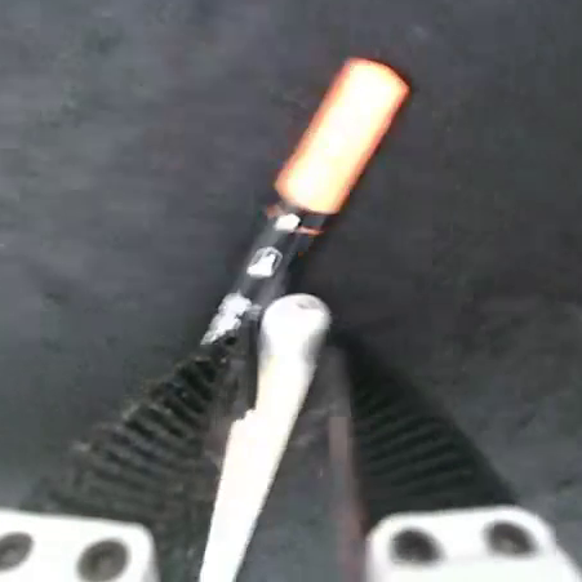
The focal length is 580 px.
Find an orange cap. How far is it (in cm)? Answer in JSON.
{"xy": [352, 118], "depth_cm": 10.0}
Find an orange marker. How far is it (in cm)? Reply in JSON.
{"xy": [315, 182], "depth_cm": 10.6}
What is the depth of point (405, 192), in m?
0.110
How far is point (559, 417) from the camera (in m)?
0.142
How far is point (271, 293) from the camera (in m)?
0.120
